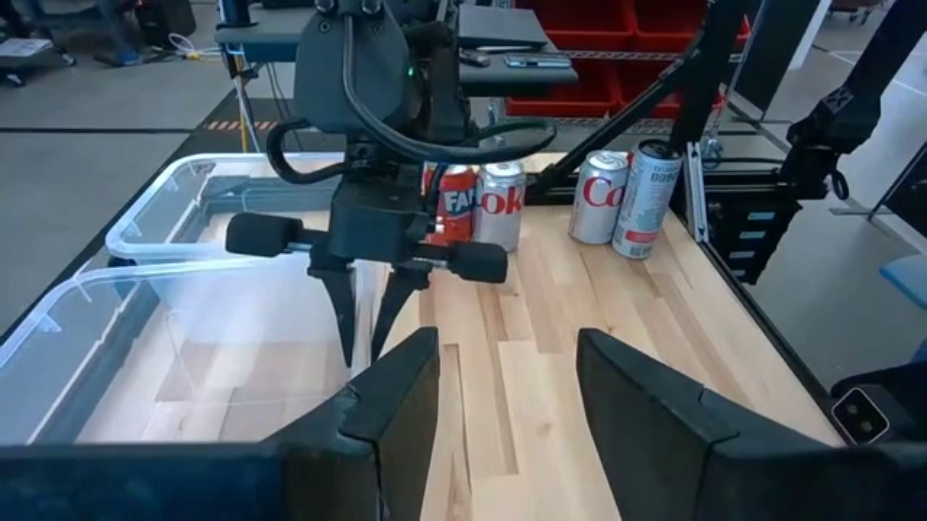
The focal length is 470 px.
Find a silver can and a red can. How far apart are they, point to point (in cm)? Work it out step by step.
Silver can: pixel (500, 181), depth ≈ 58.9 cm
Red can: pixel (458, 181), depth ≈ 58.8 cm
Gap in the image plane ≈ 5.3 cm
Depth gap = 58.9 - 58.8 = 0.1 cm
Distance = √(gap in the image plane² + depth gap²) = √(5.3² + 0.1²) = 5.3 cm
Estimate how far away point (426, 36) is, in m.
0.298
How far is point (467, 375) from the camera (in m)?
0.496
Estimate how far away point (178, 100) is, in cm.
330.6
